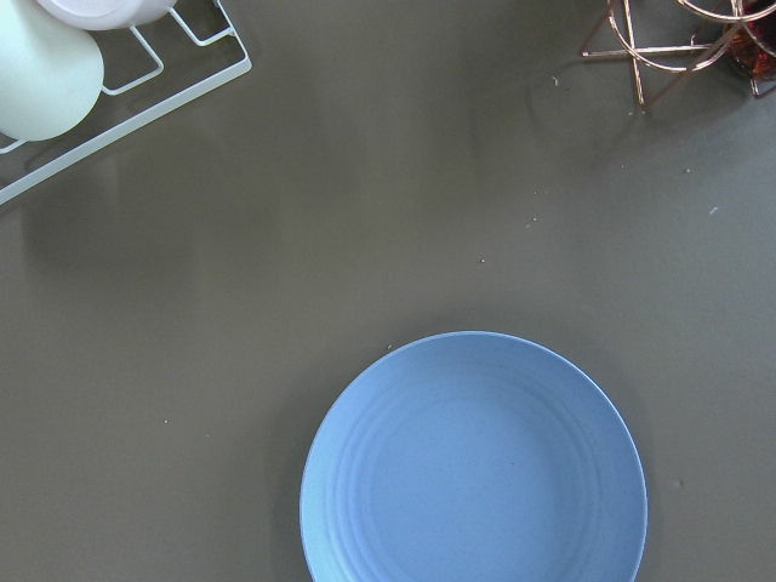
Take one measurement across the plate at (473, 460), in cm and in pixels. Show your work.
Actual size ~ 21.9 cm
Opposite edges: (308, 457), (638, 457)
Size in the image = 638 - 308 = 330 px
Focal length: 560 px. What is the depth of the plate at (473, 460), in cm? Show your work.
Depth = focal length * actual size / size in the image = 560 * 21.9 / 330 = 37.2 cm
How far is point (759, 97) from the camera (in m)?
0.425
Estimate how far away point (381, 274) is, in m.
0.407
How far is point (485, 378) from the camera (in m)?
0.395
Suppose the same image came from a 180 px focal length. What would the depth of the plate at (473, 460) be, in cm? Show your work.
Depth = focal length * actual size / size in the image = 180 * 21.9 / 330 = 11.9 cm
